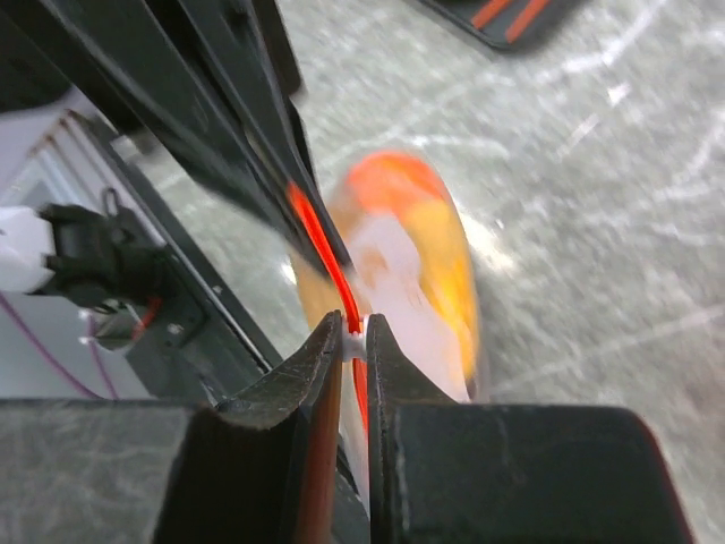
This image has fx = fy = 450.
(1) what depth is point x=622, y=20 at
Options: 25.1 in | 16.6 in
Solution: 16.6 in
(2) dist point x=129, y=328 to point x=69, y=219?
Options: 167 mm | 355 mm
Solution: 167 mm
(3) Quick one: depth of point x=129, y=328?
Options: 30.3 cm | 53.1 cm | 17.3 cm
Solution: 53.1 cm
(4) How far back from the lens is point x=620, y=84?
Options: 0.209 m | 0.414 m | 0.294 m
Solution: 0.414 m
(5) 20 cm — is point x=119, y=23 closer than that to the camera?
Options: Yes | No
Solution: Yes
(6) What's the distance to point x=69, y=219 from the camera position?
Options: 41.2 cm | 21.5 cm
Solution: 41.2 cm
